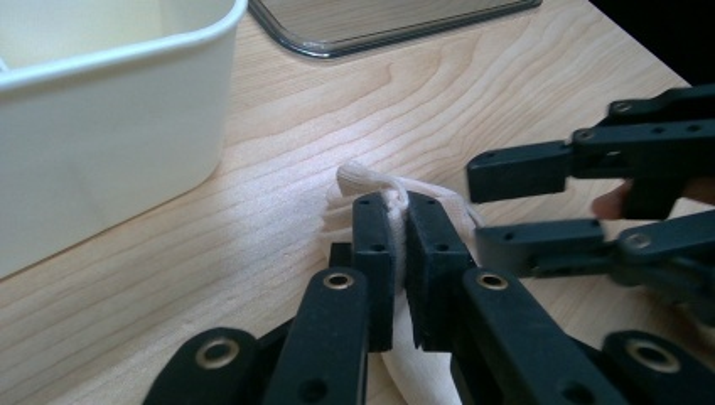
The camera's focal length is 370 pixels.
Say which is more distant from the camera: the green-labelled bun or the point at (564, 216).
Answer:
Not in the image
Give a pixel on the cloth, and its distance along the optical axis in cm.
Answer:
(363, 179), 13 cm
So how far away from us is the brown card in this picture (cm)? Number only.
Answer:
Not visible
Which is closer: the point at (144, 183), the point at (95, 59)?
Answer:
point at (95, 59)
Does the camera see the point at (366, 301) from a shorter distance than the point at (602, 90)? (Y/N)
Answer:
Y
